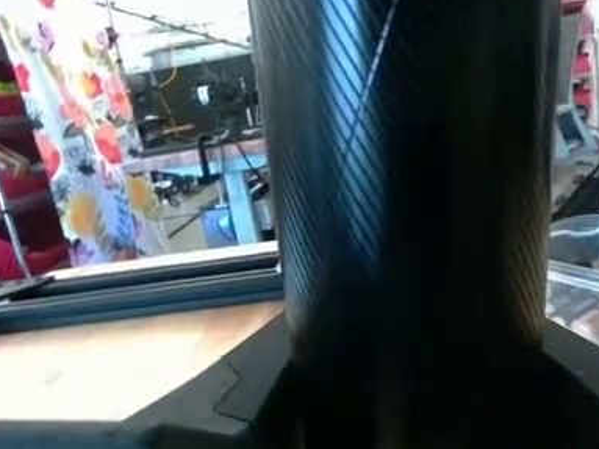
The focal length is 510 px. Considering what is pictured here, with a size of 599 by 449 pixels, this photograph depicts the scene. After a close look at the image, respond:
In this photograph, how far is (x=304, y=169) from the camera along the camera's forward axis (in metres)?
0.062

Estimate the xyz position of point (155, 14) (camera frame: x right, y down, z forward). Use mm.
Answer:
(-979, -1449, 3646)

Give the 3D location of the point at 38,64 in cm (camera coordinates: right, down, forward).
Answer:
(-127.6, -78.8, 266.8)

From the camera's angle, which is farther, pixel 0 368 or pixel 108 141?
pixel 108 141

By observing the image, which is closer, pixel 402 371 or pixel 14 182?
pixel 402 371

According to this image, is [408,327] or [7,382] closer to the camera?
[408,327]

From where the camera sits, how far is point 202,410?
61 millimetres

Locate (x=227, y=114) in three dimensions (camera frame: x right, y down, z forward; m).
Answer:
(-0.302, -0.474, 2.253)

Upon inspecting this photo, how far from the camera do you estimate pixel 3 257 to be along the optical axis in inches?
106.54

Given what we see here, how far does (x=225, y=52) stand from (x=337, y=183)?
3.655m

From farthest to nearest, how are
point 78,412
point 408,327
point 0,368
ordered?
point 0,368
point 78,412
point 408,327

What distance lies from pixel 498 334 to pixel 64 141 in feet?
9.678

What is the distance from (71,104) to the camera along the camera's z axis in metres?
2.858

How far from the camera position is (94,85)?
3143 millimetres

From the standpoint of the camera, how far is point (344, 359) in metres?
0.067

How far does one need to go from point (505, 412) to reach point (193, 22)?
3965 millimetres

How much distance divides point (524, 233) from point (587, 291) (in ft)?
0.688

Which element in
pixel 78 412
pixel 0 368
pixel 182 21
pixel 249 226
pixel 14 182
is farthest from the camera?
pixel 182 21

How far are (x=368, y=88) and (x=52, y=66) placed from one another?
3103 mm

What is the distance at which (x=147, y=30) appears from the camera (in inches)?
142.88

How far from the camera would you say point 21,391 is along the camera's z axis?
0.353m

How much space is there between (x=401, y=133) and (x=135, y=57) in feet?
12.719

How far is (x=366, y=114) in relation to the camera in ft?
0.184
